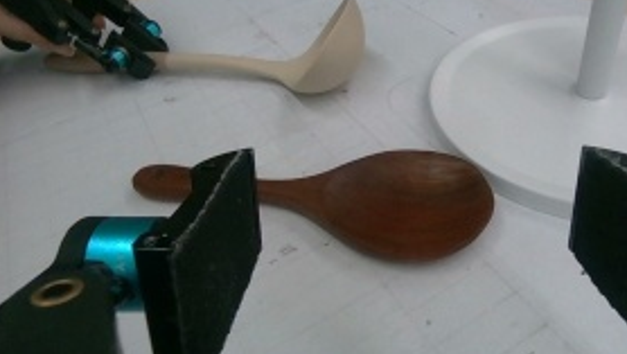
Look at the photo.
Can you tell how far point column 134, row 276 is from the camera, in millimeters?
about 76 mm
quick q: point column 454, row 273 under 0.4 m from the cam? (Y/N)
Y
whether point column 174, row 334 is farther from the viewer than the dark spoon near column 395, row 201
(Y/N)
N
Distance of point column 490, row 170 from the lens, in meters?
about 0.265 m
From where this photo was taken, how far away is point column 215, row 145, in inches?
about 13.4 in
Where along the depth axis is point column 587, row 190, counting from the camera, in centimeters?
about 9.4 cm
